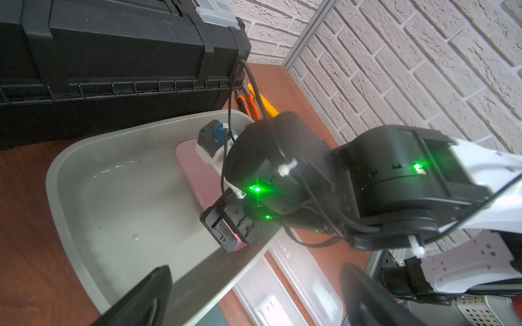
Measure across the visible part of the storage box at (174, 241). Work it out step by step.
Physical size ≈ 25.5 cm
Endpoints: (122, 129), (207, 312)
Size in pixels = √((207 - 122)² + (312 - 129)²) = 202 px
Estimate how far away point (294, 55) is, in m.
0.776
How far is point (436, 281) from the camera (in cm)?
36.6
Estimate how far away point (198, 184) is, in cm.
34.2
